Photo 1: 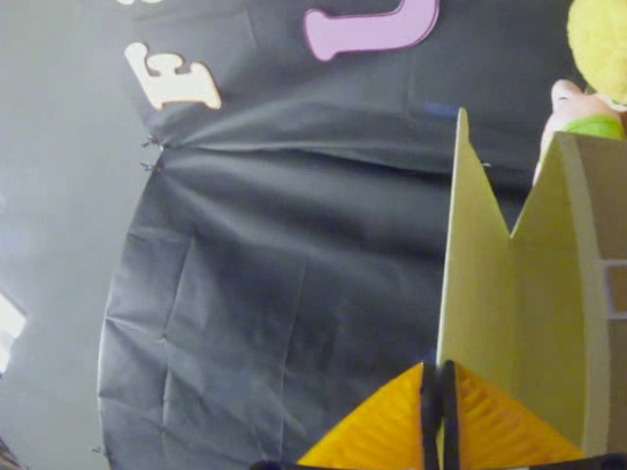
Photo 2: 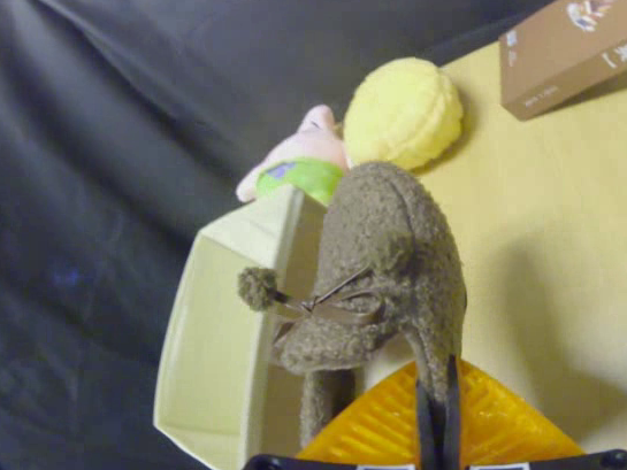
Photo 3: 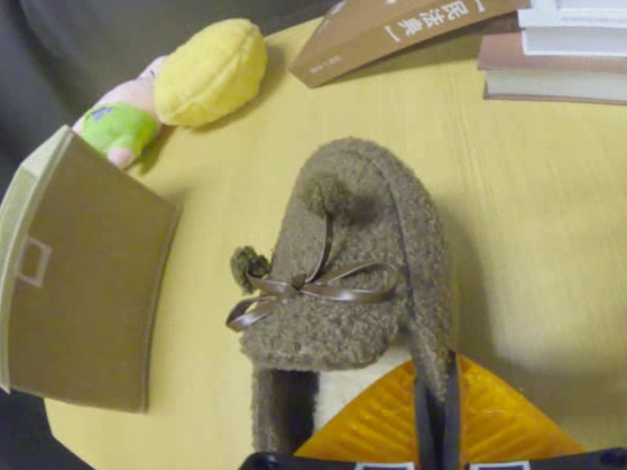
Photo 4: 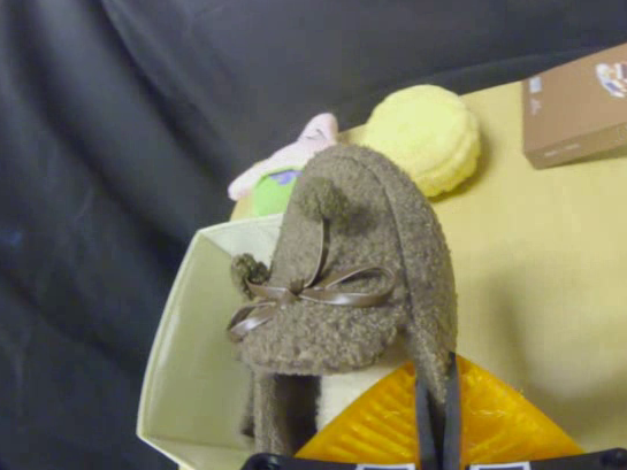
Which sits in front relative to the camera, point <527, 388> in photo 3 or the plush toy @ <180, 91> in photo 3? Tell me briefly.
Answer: point <527, 388> in photo 3
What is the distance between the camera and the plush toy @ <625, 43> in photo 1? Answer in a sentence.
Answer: The depth is 21.9cm.
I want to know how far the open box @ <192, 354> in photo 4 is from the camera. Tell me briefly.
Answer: Depth: 37.2cm.
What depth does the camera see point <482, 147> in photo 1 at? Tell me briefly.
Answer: 83.3cm from the camera.
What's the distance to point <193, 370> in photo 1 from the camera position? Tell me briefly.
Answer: About 91.1cm from the camera.
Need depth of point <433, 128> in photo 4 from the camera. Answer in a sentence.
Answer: Its depth is about 39.8cm.
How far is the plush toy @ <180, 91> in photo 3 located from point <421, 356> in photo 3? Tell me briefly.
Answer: 42.5cm
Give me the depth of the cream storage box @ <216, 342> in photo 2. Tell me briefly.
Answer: Maybe 41.4cm.
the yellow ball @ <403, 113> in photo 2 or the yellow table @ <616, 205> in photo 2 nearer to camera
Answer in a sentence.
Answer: The yellow table sits closer.
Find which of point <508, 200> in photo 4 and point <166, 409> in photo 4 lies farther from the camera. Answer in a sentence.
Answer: Point <508, 200> in photo 4 sits farther back.
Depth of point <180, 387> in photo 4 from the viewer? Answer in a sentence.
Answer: The depth is 34.6cm.
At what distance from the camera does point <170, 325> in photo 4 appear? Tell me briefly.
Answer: Roughly 36.4cm from the viewpoint.
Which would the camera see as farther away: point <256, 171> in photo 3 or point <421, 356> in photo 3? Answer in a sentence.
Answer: That would be point <256, 171> in photo 3.
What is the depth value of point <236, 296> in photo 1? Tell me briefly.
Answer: Estimated at 95.2cm.
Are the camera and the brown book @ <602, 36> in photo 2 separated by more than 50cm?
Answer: nope
